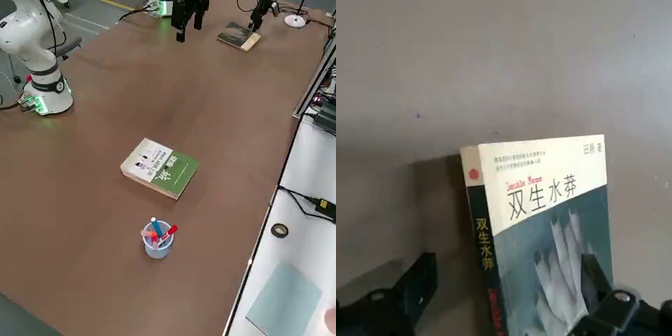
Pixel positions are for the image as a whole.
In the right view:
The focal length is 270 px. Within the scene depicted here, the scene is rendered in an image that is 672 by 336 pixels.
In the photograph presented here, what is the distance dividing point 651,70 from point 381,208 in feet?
1.236

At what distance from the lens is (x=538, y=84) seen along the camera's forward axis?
222mm

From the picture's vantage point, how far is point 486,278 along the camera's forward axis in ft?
0.491

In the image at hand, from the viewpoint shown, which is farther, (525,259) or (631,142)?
(631,142)

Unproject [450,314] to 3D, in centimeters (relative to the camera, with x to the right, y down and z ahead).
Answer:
(-3.4, 9.4, 17.5)

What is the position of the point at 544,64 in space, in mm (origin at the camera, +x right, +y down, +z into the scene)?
(34, -87, 226)

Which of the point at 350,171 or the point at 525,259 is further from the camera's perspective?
the point at 525,259

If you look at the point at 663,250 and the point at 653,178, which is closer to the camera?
the point at 653,178

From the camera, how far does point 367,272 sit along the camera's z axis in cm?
14.4

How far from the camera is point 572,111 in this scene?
0.252 m

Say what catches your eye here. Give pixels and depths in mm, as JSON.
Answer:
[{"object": "book", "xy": [541, 210], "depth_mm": 186}]

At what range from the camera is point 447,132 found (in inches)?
6.80

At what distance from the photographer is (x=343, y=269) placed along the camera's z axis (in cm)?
13.8

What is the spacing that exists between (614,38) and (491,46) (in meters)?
0.180

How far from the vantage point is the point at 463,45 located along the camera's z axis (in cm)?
17.9

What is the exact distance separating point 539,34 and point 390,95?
5.30 inches

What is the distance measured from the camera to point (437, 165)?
0.169 metres

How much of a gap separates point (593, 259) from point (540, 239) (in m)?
0.057
